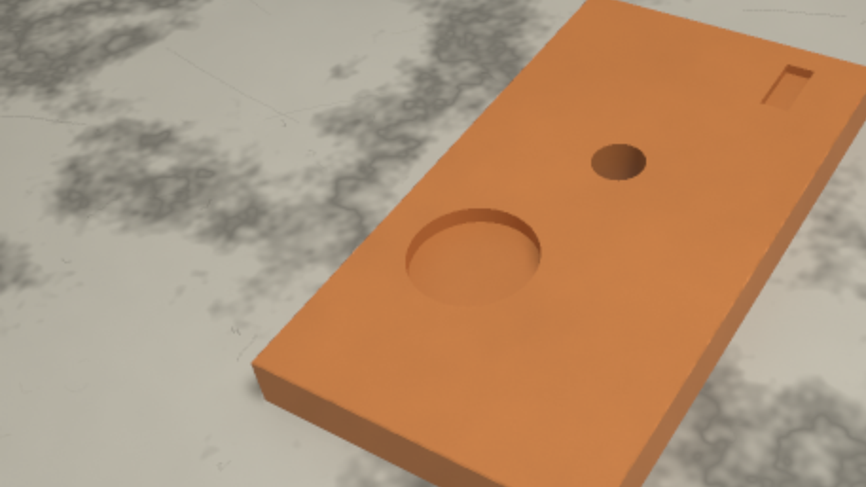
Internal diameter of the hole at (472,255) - 4.1 centimetres
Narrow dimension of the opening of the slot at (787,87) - 1.0 centimetres
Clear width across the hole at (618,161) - 1.8 centimetres
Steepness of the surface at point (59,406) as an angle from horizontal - 0 degrees
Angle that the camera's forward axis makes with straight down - 45 degrees
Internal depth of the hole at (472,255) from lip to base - 0.6 centimetres
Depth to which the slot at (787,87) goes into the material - 0.4 centimetres
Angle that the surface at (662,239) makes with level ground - 0 degrees
